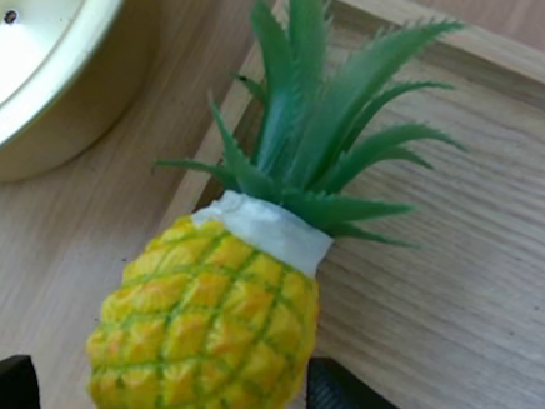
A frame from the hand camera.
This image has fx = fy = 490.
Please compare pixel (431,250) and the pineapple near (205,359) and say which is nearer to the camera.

the pineapple near (205,359)

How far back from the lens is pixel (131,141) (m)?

0.187 m

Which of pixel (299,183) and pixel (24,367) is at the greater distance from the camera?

pixel (299,183)

